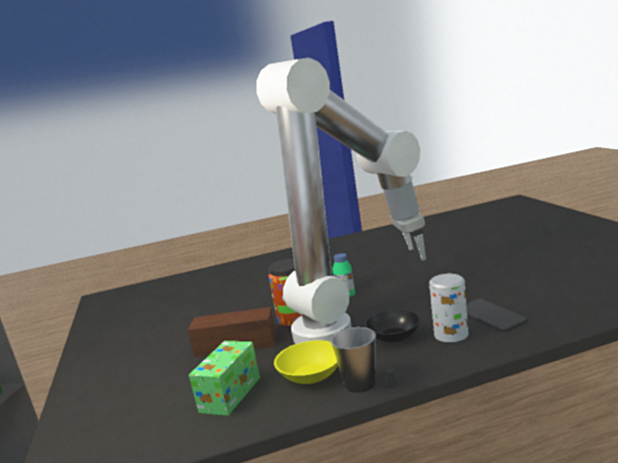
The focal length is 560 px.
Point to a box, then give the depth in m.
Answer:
[225, 378], 0.958 m

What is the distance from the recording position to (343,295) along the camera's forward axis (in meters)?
1.140

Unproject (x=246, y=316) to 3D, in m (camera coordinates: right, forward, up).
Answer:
(-0.130, 1.192, -0.180)

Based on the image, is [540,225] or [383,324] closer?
[383,324]

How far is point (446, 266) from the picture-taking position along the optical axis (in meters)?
1.459

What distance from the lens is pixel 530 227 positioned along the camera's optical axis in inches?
64.91

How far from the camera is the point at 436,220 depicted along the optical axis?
187.2 centimetres

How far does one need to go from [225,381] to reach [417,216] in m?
0.564

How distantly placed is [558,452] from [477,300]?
0.984m

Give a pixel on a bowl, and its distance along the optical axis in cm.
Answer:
(307, 361), 107.9 cm

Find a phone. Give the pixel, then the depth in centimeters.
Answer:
[494,315], 113.1 centimeters

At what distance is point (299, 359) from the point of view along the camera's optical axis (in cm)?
108.0

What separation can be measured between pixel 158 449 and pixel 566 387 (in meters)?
1.811

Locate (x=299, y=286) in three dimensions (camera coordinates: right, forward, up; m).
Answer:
(-0.019, 1.140, -0.113)

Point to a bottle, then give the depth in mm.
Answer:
(344,272), 1352 mm

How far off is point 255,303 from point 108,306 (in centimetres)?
44.5

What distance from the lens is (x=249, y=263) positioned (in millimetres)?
1750

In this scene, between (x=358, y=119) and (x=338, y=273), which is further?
(x=338, y=273)

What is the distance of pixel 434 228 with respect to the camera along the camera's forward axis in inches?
70.43

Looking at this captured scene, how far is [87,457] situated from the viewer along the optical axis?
36.12 inches

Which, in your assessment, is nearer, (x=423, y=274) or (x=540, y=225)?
(x=423, y=274)
